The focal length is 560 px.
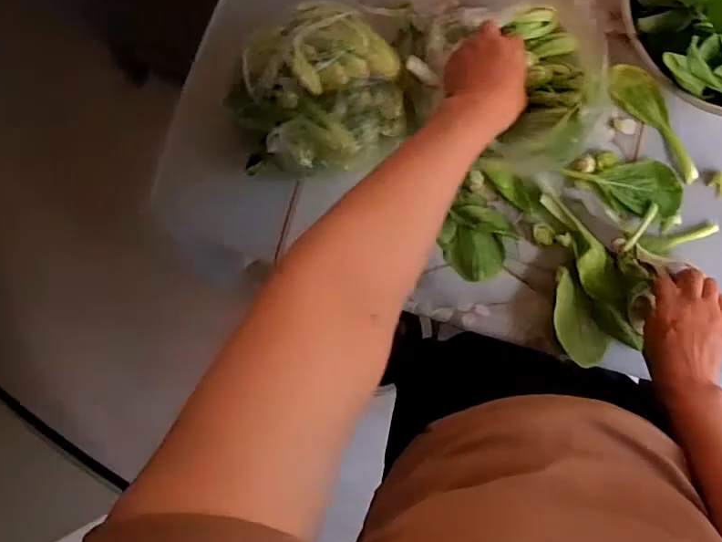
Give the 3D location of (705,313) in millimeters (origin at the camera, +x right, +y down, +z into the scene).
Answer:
(333, 51, 477)

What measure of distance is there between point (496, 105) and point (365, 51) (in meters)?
0.17

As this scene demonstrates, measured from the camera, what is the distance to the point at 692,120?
1.816 feet

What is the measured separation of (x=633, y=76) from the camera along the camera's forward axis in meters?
0.55

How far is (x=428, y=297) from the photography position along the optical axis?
64.1cm

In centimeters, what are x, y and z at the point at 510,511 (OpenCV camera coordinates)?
(8.5, 15.3, 32.0)

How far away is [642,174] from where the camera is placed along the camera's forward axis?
1.856ft

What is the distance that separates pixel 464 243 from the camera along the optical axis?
62.0 cm

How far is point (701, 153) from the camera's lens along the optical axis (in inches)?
22.00

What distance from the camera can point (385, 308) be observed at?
0.36m

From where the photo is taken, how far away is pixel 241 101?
589 millimetres

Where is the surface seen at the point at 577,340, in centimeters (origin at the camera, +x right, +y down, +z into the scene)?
(22.9, 7.9, 57.1)

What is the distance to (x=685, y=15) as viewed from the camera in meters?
0.47
